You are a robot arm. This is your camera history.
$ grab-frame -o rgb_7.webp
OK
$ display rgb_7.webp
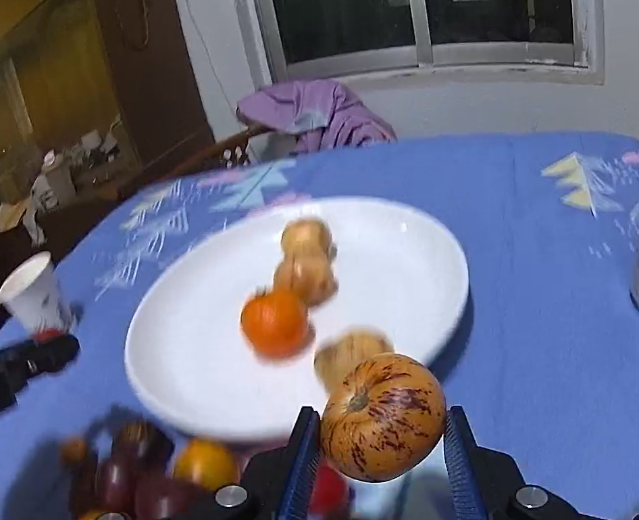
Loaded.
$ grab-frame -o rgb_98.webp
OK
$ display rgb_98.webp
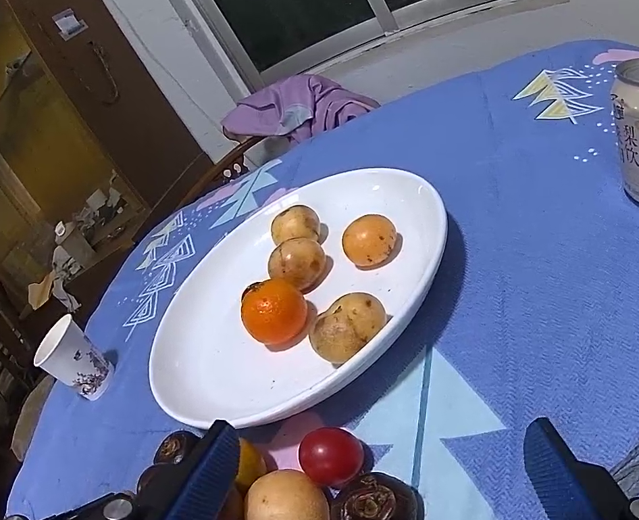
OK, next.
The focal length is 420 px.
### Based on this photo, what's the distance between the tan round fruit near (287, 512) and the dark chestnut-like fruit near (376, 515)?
~4.3 centimetres.

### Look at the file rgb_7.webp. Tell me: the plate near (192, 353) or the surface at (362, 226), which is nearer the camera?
The plate near (192, 353).

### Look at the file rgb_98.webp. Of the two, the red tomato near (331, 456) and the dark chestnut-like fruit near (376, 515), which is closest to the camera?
The dark chestnut-like fruit.

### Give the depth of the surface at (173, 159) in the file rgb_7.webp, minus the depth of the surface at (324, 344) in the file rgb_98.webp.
109.3 centimetres.

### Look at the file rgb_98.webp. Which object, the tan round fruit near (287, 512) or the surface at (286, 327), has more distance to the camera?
The surface at (286, 327).

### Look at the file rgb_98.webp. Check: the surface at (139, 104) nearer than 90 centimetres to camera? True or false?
False.

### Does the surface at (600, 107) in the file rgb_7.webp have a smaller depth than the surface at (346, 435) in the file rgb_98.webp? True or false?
False.

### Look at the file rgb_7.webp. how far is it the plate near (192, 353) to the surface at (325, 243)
~13.8 centimetres.

